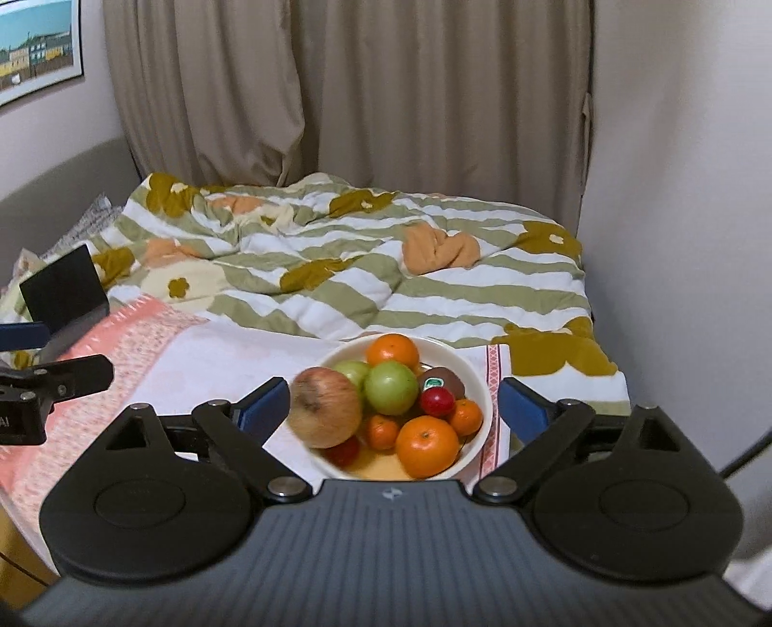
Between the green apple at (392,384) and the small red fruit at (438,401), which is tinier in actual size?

small red fruit

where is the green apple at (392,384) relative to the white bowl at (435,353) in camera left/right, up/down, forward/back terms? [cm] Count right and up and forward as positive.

(-5.1, -1.5, -8.9)

